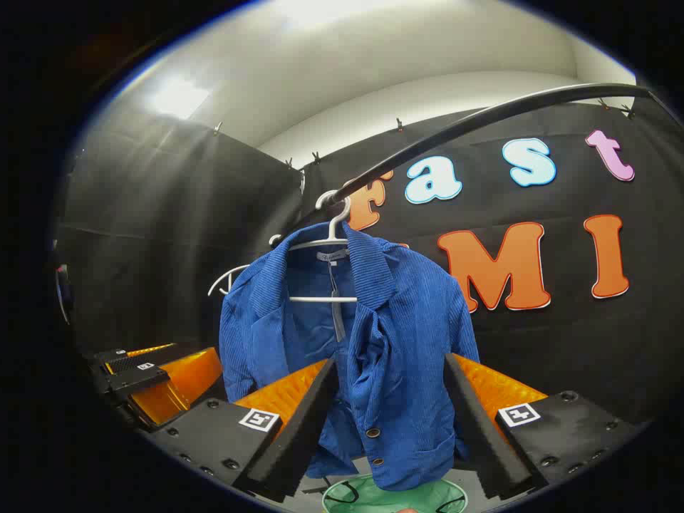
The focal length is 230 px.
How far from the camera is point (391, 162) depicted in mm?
260

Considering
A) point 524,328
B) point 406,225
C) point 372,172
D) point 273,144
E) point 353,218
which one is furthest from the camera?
point 273,144

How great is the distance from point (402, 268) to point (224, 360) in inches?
14.53

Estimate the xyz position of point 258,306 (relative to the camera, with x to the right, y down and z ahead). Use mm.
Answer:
(-136, 86, 339)

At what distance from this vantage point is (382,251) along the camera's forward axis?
0.346 metres

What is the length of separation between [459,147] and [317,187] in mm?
856

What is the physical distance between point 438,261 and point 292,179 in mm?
1057

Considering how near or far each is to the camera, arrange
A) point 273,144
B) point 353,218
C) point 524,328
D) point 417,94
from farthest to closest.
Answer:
1. point 273,144
2. point 417,94
3. point 353,218
4. point 524,328

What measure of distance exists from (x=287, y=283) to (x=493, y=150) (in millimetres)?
972

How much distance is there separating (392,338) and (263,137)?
2602 mm

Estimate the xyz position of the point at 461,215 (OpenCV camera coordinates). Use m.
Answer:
(0.440, -0.180, 0.758)

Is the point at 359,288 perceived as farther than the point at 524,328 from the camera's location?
No

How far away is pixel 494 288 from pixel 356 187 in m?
0.621

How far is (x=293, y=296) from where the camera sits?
389mm

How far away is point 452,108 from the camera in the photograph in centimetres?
107.5

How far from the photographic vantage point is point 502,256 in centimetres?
63.0

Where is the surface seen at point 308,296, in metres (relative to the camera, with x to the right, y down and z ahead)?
(-0.061, 0.079, 0.400)

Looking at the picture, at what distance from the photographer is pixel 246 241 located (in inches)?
39.92

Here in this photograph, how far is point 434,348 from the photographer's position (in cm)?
28.3

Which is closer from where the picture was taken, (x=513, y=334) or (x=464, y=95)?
(x=513, y=334)

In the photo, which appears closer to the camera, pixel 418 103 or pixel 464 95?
pixel 464 95

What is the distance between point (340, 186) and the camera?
3.994ft

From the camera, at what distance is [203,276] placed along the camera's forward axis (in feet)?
2.657
